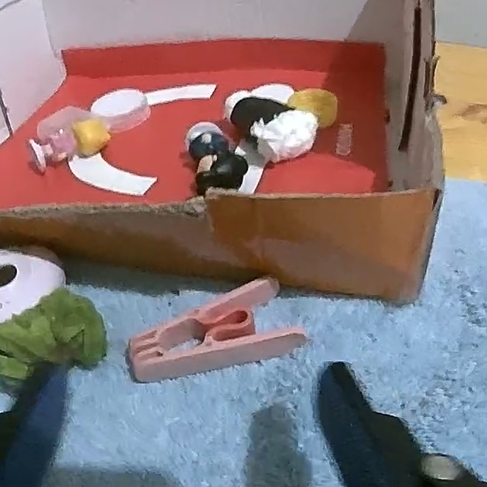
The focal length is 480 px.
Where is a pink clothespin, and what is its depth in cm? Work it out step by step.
Pixel: (224, 325)
Edge pixels: (197, 307), (225, 367)
Size in the image = sqrt((225 - 197)**2 + (367 - 307)**2) = 66 px
Physical size ~ 2.4 cm
Depth = focal length * physical size / size in the image = 480 * 2.4 / 66 = 17.5 cm
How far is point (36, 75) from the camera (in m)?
0.355
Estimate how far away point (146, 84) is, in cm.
35.4
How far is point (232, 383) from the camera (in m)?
0.163
